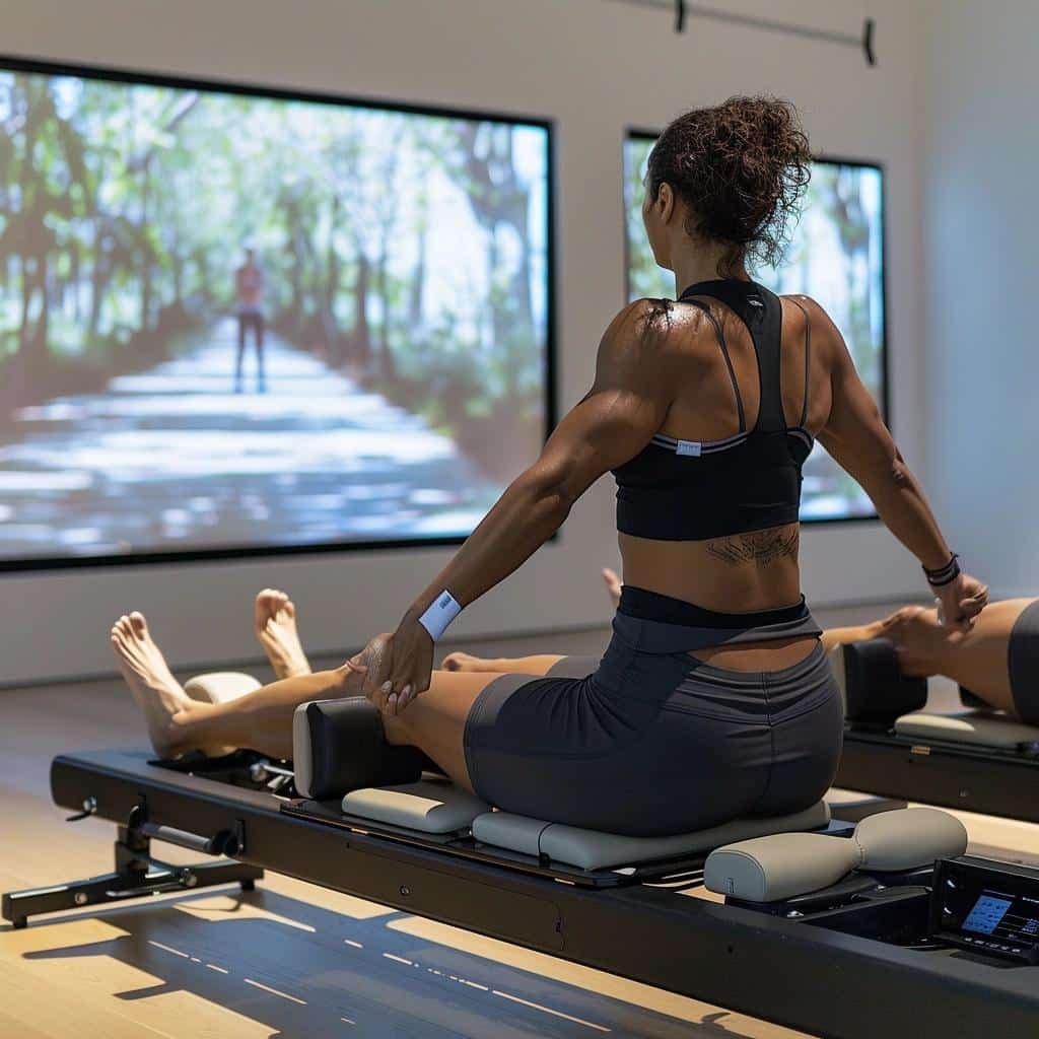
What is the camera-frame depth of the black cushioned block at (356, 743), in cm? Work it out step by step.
Opposite edges: (292, 765), (436, 765)
True size across the line of sight ≈ 20.2 cm
Apparent size = 436 - 292 = 144 px
Focal length ≈ 1660 px
Distance = focal length * true size / apparent size = 1660 * 20.2 / 144 = 232.9 cm
